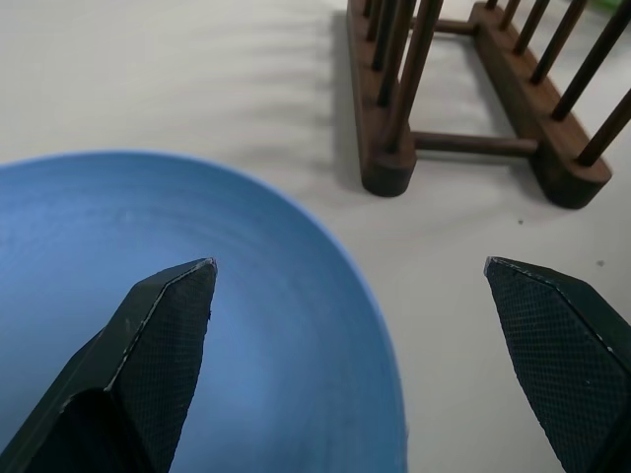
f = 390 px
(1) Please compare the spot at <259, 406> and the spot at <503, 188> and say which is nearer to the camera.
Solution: spot at <259, 406>
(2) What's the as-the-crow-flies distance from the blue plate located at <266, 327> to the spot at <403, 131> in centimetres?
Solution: 12.1
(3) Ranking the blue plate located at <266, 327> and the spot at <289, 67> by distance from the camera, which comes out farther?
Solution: spot at <289, 67>
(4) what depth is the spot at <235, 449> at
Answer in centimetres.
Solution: 11.5
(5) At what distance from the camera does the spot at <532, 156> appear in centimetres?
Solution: 21.9
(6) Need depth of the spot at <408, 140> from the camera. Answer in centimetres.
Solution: 19.4
